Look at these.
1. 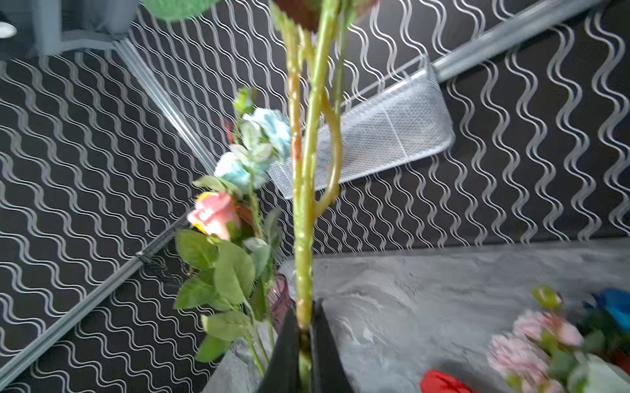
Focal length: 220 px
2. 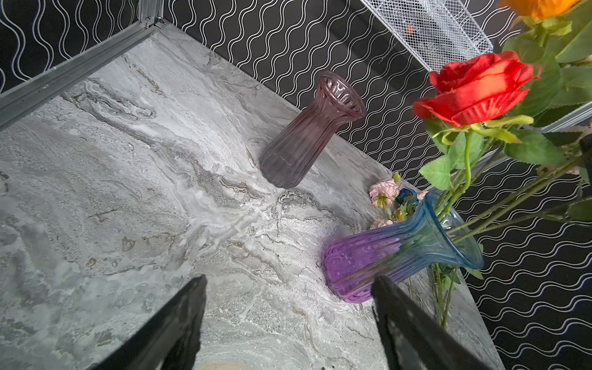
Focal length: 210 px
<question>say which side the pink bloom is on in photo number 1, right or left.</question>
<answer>Left.</answer>
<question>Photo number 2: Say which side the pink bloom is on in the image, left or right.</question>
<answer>Right.</answer>
